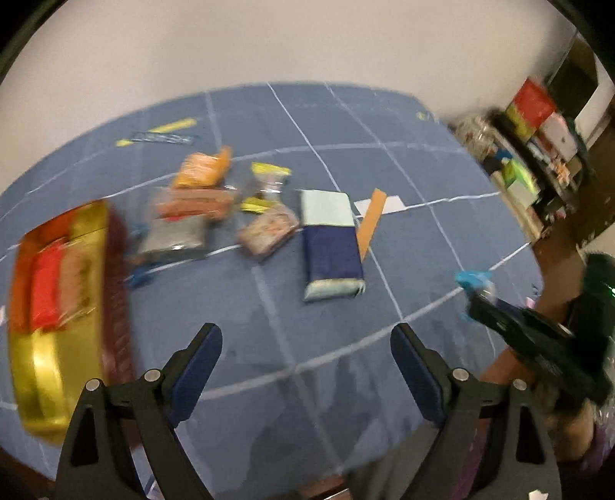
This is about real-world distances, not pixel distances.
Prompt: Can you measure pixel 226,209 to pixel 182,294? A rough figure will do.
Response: 9 cm

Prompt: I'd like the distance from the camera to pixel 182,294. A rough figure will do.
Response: 20 cm

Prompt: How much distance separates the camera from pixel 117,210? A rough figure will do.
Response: 22 cm

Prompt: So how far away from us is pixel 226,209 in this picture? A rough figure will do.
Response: 22 cm

